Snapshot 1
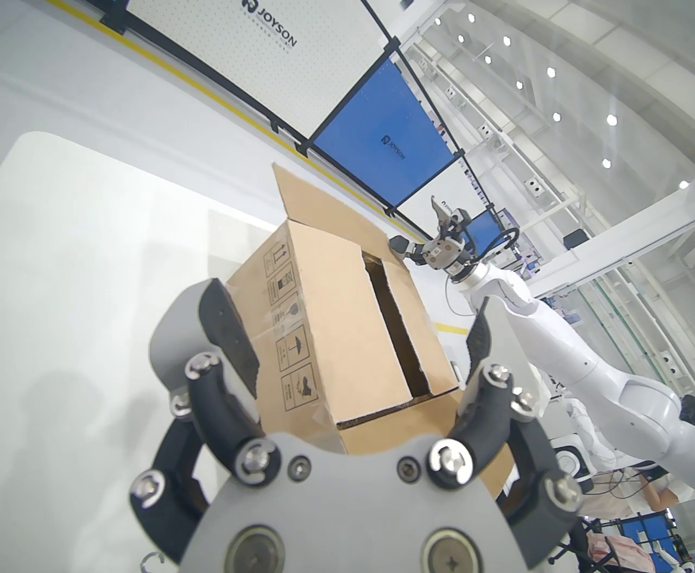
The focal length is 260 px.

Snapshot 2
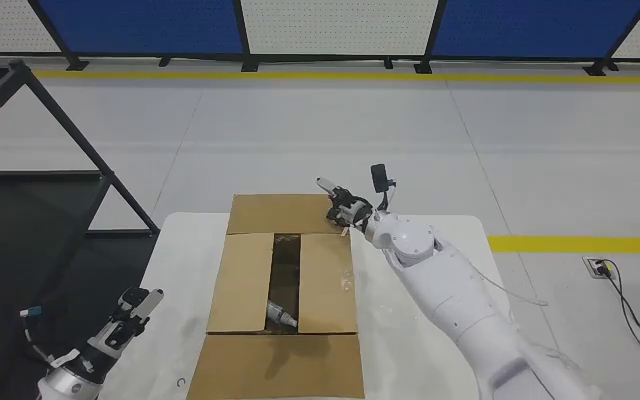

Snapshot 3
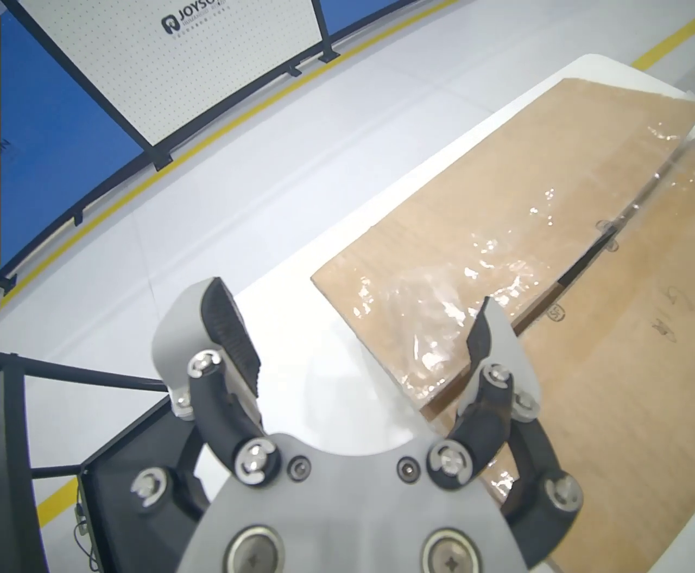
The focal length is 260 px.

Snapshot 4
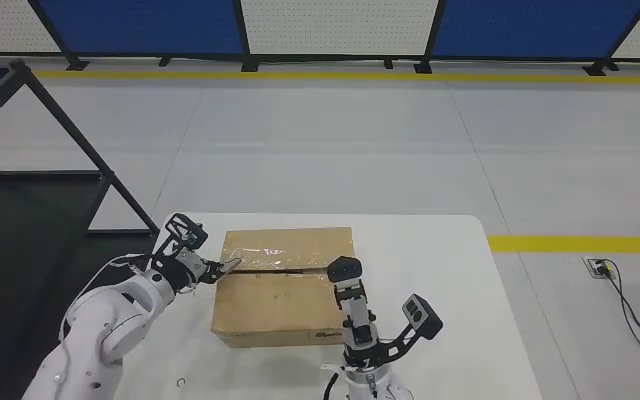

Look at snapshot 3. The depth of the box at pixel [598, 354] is 0.4 feet.
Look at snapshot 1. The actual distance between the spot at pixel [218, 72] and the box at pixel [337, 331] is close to 7.8 feet.
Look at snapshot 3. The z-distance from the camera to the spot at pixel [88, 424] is 3.4 feet.
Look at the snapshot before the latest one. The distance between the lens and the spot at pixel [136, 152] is 5.3 feet.
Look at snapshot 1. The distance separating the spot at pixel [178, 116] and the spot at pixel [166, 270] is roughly 5.4 feet.
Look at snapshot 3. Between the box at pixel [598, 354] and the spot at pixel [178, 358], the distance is 0.6 feet.
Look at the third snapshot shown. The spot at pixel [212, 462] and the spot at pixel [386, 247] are 1.1 feet apart.
